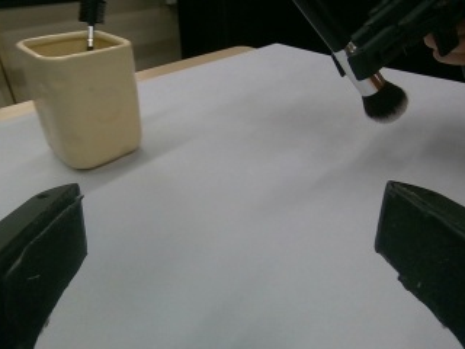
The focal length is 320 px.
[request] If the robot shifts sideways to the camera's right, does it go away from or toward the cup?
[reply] Away from
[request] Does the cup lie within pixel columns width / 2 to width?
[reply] No
